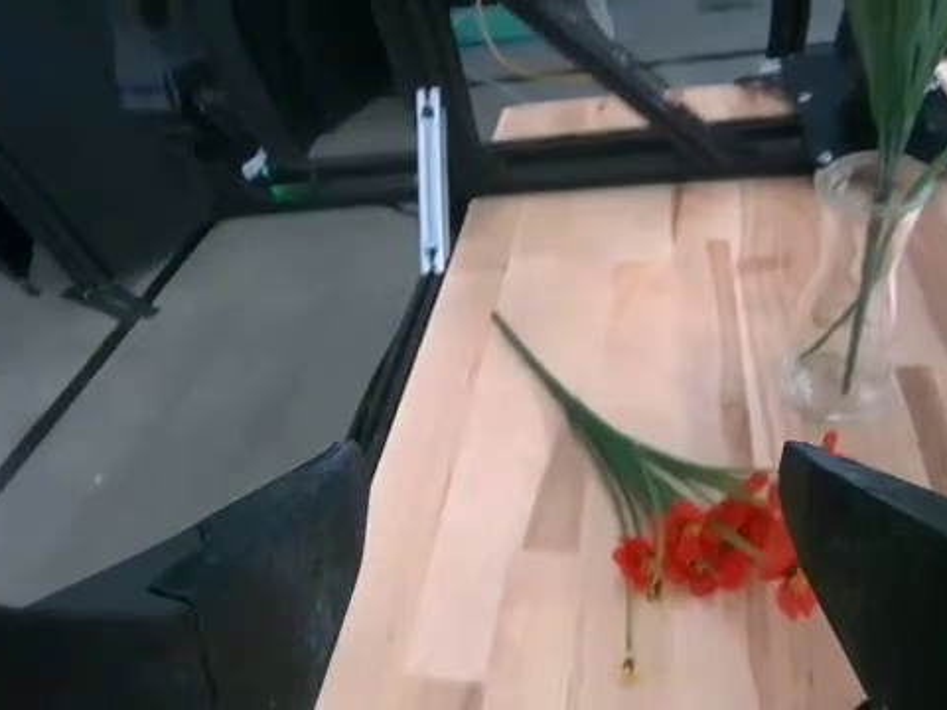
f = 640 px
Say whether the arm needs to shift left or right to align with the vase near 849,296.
right
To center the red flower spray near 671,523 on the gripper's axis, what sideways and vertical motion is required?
right: 5.9 cm, then down: 12.5 cm
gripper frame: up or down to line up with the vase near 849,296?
down
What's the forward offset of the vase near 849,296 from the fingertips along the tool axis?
22.3 cm
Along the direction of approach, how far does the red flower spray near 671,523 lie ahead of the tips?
16.0 cm
